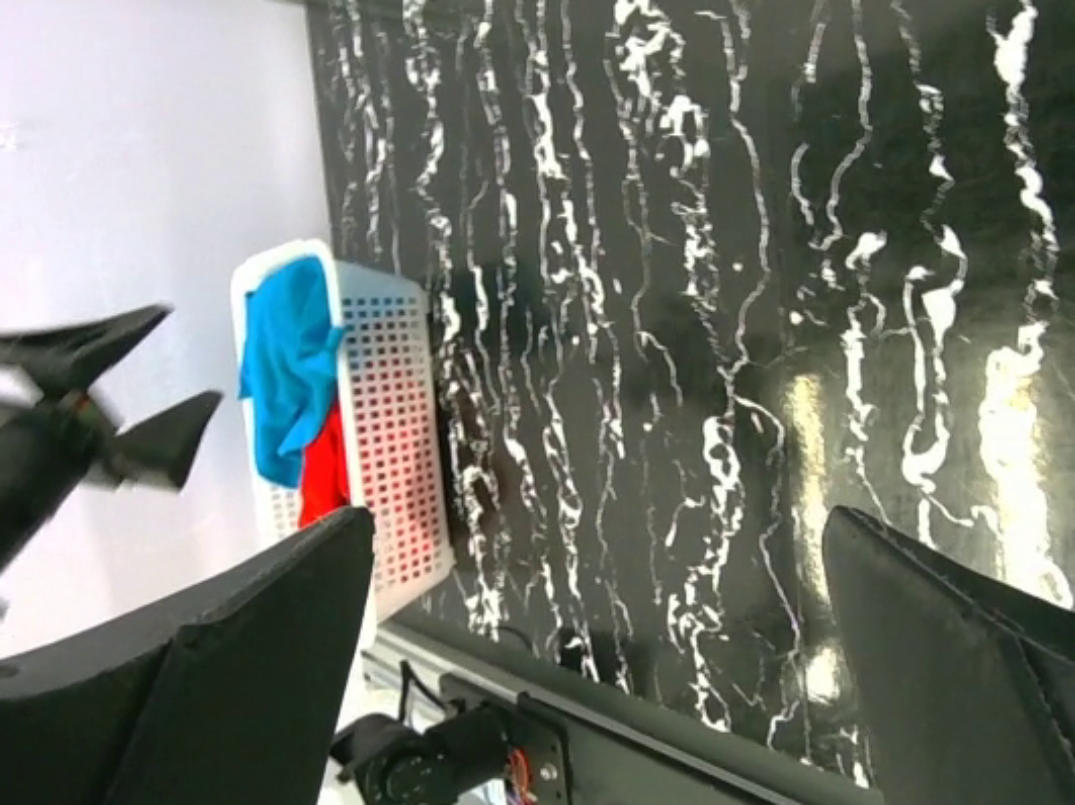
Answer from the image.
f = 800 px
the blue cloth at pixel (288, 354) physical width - 3 inches
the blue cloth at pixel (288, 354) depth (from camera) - 25 inches
